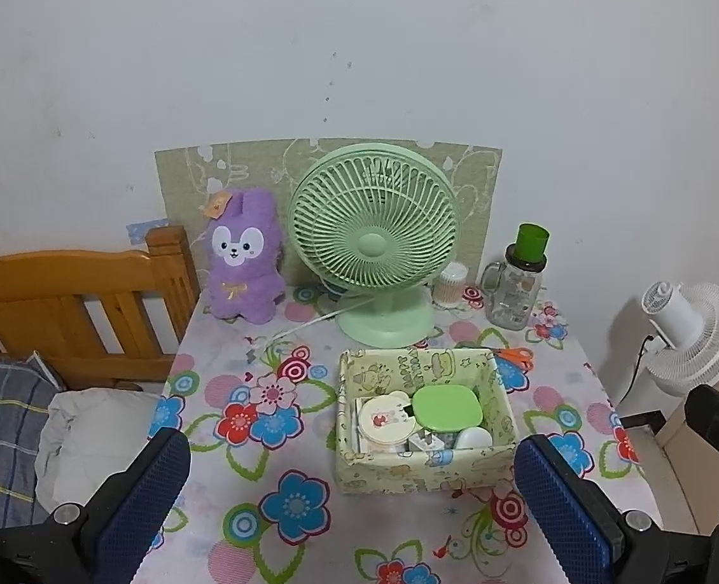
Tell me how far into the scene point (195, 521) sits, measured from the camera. 371 millimetres.
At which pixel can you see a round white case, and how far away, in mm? (384, 420), 461 millimetres
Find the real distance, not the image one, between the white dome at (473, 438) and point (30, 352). 1063 millimetres.
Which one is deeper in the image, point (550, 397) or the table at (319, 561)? Point (550, 397).
